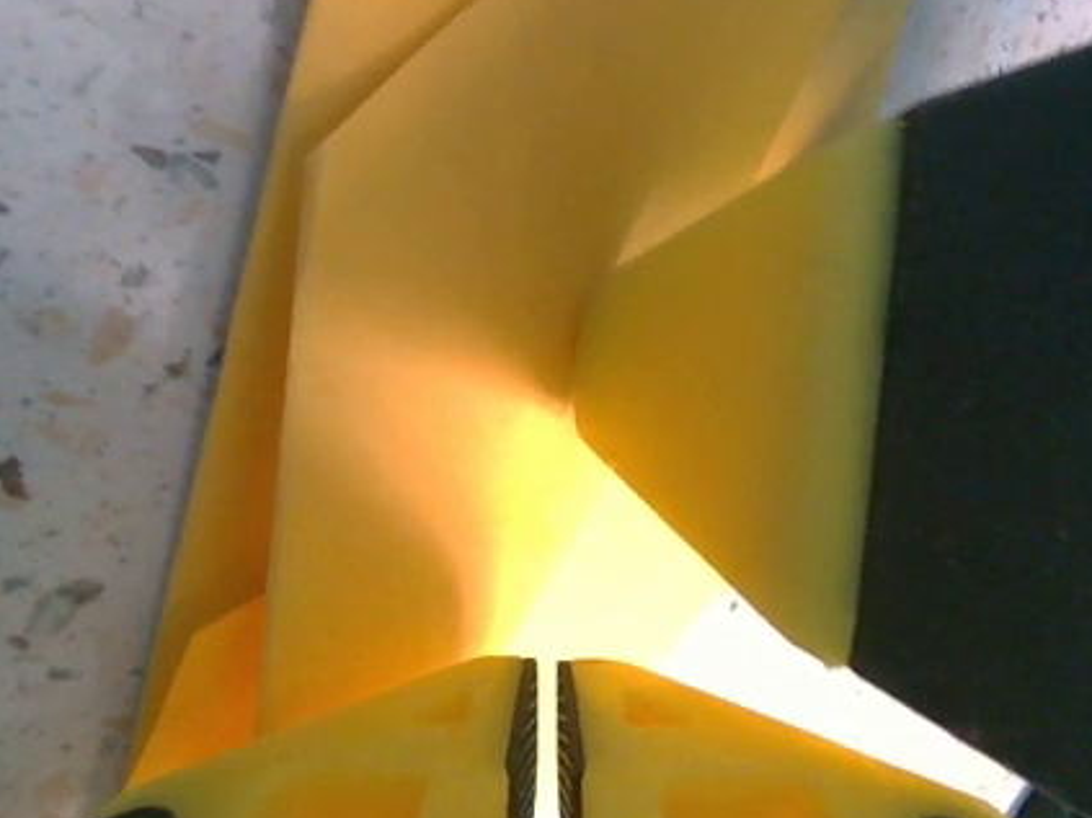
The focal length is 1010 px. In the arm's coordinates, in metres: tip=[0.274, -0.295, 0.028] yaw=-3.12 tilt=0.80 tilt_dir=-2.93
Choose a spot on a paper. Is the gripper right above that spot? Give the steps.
Paper: pixel (484, 233)
Where the gripper would land: (450, 636)
Offset right in the picture ≈ 0.005 m
Offset up in the picture ≈ 0.041 m
Picture right, in the arm's axes = (cos(yaw), sin(yaw)) = (cos(-3.12), sin(-3.12)) = (-1.000, -0.022)
Picture up, in the arm's axes = (-sin(yaw), cos(yaw)) = (0.022, -1.000)
Move = offset right · picture right + offset up · picture up = 0.005 · (-1.000, -0.022) + 0.041 · (0.022, -1.000) = (-0.004, -0.041) m
Target = tip + move = (0.274, -0.295) + (-0.004, -0.041) = (0.270, -0.336) m
Distance to move = √((-0.004)² + (-0.041)²) = 0.041 m
Lined up (within 0.02 m)? 0.041 ≥ 0.02, so no
